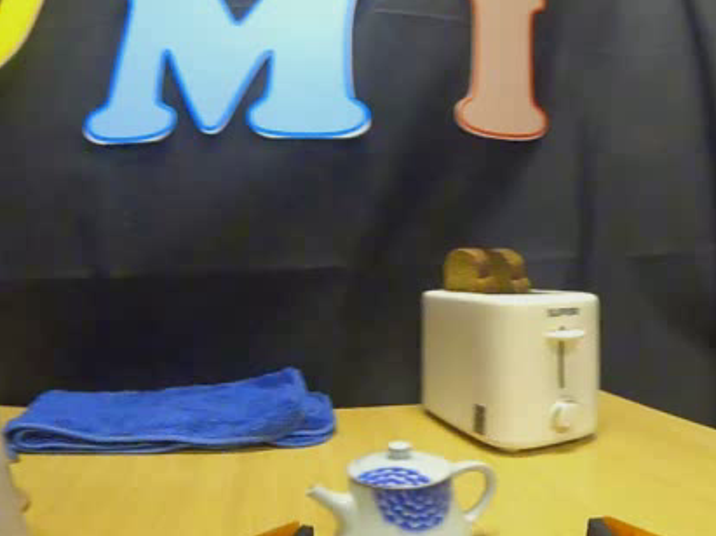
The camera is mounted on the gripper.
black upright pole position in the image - no black upright pole in this image
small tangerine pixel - not in the image
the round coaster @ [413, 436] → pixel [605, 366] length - no round coaster in this image
pixel [394, 326] depth (from camera) - 711 millimeters
